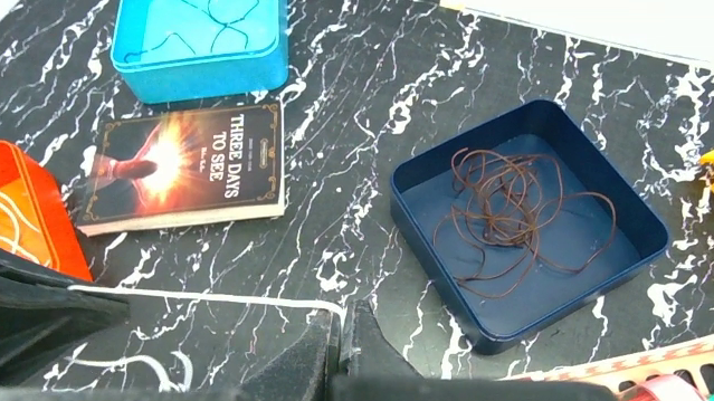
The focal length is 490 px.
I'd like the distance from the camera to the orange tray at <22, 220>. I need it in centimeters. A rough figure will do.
51 centimeters or so.
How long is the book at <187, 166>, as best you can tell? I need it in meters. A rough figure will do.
Estimated 0.21 meters.
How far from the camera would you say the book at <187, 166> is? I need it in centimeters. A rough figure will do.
I'd say 51 centimeters.
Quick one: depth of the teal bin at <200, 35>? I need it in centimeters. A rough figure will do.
Roughly 60 centimeters from the viewpoint.
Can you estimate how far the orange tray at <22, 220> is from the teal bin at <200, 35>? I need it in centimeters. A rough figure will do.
Somewhere around 30 centimeters.
